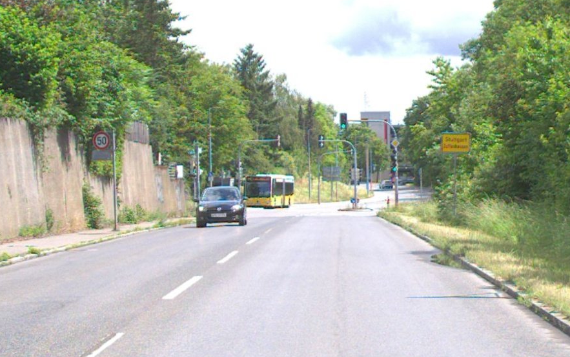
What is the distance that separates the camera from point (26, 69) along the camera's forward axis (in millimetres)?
63531

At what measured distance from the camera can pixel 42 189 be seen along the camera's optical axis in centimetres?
6080

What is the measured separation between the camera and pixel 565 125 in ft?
214

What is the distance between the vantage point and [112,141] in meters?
70.2

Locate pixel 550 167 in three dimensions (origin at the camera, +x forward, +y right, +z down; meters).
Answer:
(69.62, 8.38, -0.36)

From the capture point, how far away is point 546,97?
68.8m

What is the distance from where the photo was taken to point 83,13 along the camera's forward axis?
72484 millimetres

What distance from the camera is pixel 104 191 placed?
75.7 m

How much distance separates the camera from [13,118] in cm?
5560

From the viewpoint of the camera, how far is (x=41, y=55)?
6342cm

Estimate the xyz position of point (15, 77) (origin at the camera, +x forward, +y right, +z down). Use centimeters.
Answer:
(6319, -765, -285)

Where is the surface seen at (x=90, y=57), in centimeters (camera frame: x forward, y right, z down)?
(7003, -612, -377)
